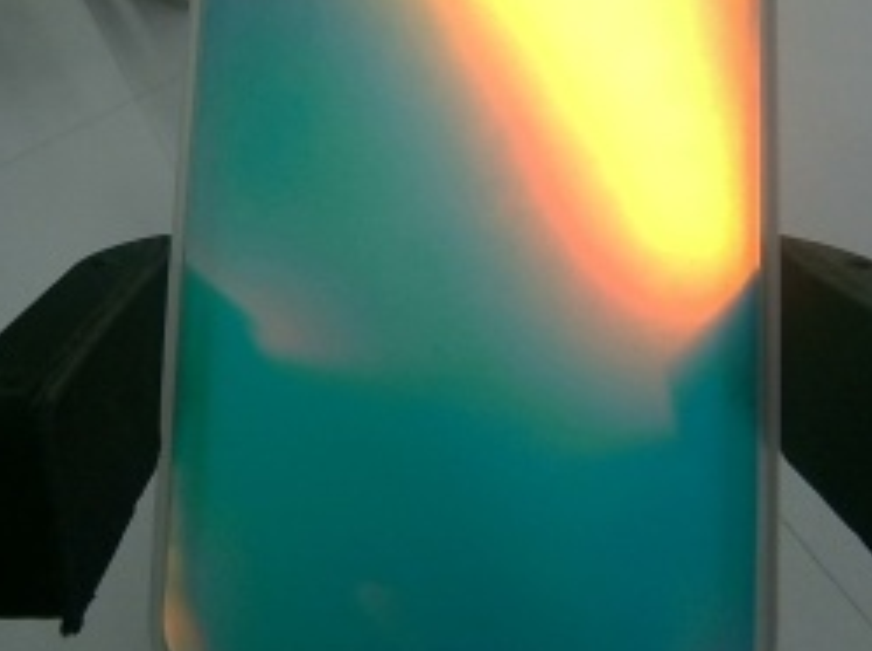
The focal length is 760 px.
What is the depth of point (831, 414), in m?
0.081
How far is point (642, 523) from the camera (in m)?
0.079
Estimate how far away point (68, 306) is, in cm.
7.5
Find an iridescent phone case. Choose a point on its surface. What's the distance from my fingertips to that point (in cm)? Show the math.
Where the fingertips would meet: pixel (454, 288), depth: about 11.2 cm
Iridescent phone case: pixel (464, 488), depth: about 7.9 cm
Ahead = object depth - fingertip depth = 7.9 - 11.2 = -3.3 cm
Right of the fingertips: about -0.2 cm
Down from the fingertips: about 1.9 cm
Total distance = sqrt(ahead^2 + right^2 + down^2) = sqrt((-3.3)^2 + (-0.2)^2 + 1.9^2) = 3.8 cm
